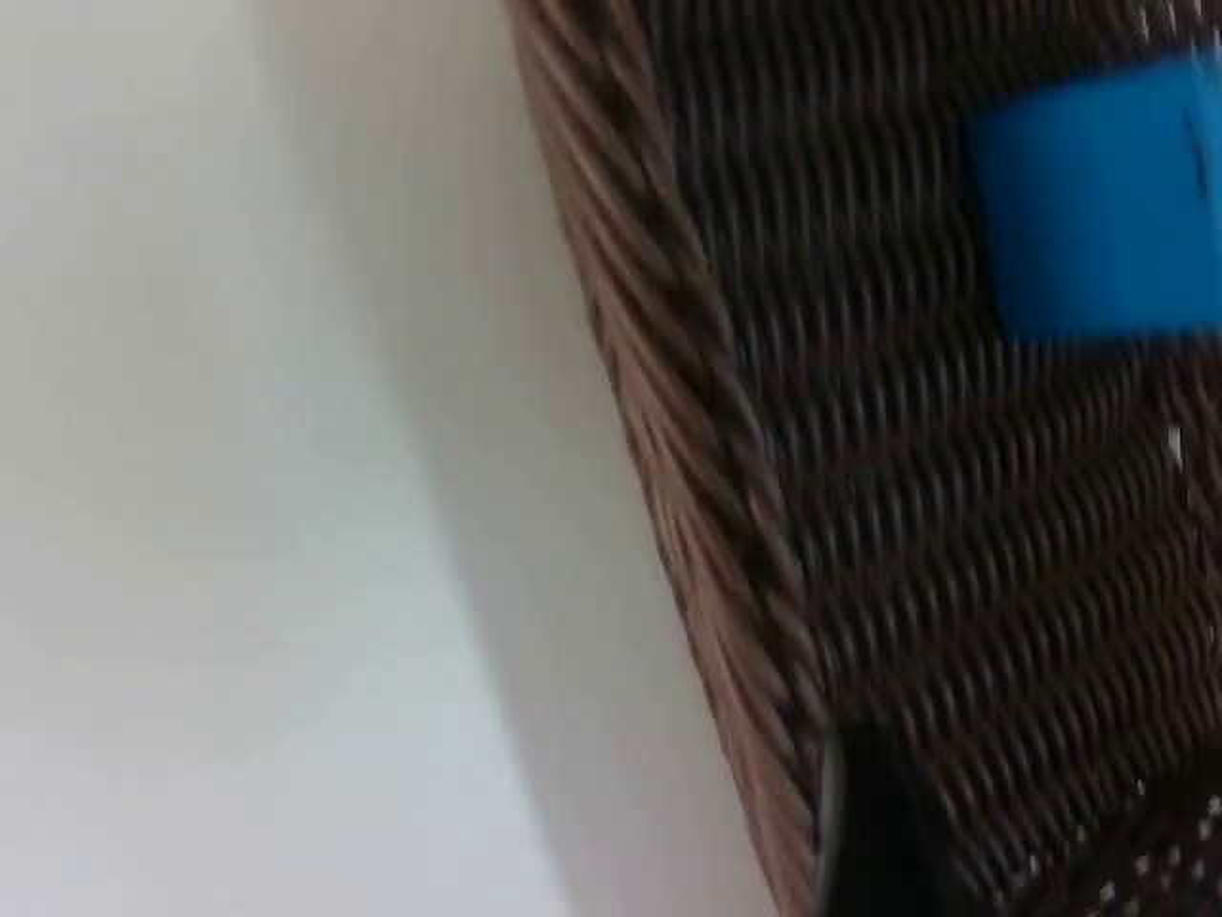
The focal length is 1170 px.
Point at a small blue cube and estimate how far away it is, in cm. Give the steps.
Location: (1096, 170)
Opposite edges: (1095, 78), (1107, 336)
Size in the image = √((1107 − 1095)² + (336 − 78)²) = 258 px
Actual size ≈ 4.9 cm
Depth = focal length × actual size / size in the image = 1170 × 4.9 / 258 = 22.2 cm
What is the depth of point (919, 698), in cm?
25.9
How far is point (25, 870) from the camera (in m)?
0.191
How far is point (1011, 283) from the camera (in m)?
0.250
